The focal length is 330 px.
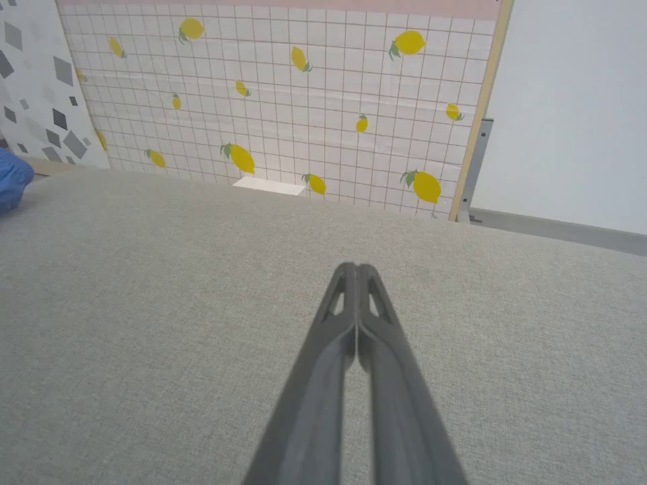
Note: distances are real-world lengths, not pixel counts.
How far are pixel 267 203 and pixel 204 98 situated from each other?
26.25 inches

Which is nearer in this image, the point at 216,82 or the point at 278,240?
the point at 278,240

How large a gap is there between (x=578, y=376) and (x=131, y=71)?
125.0cm

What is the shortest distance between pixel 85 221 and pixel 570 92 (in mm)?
1093

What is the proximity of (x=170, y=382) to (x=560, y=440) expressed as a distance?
0.906ft

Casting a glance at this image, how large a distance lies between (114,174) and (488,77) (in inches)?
31.08

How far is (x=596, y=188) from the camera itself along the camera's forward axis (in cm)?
91.8

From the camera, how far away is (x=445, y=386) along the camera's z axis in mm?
242

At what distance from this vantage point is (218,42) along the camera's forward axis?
0.887 metres

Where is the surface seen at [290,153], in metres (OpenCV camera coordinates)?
(-0.093, -0.262, 0.993)

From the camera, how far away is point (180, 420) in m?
0.230

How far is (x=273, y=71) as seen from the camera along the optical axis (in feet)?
2.895

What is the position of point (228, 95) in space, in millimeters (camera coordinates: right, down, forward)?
(-267, -417, 956)

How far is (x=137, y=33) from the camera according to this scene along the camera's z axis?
0.943 metres

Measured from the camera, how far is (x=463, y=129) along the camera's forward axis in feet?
2.630

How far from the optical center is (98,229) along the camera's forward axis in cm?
41.1

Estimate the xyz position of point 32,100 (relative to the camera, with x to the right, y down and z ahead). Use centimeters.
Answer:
(-102.6, -50.5, 120.1)

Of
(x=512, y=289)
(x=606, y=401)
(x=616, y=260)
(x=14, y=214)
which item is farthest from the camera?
(x=14, y=214)

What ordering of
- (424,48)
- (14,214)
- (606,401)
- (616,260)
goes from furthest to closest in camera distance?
(424,48)
(14,214)
(616,260)
(606,401)

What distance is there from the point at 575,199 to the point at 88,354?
1190 mm

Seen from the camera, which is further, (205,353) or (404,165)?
(404,165)

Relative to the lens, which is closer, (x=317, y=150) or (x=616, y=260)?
(x=616, y=260)

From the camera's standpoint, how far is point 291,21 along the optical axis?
804 mm
